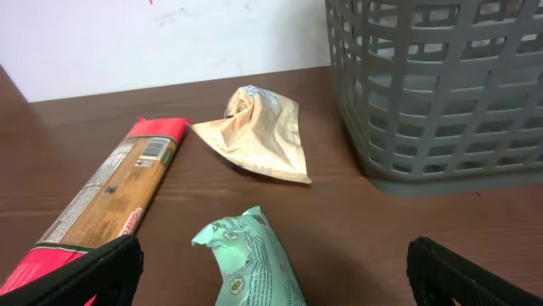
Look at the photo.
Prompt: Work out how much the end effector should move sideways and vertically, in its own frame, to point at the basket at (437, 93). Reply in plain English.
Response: In gripper coordinates, pointing the fingers straight at the basket at (437, 93) calls for a shift of 12.2 cm to the right and 2.2 cm up.

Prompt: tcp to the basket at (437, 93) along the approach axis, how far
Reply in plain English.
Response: The gripper's remaining advance to be level with the basket at (437, 93) is 13.2 cm.

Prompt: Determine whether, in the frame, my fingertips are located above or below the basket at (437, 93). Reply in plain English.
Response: The fingertips appear below the basket at (437, 93) in the frame.

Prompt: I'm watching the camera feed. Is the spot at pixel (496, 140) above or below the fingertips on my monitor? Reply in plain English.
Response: The spot at pixel (496, 140) appears above the fingertips in the picture.

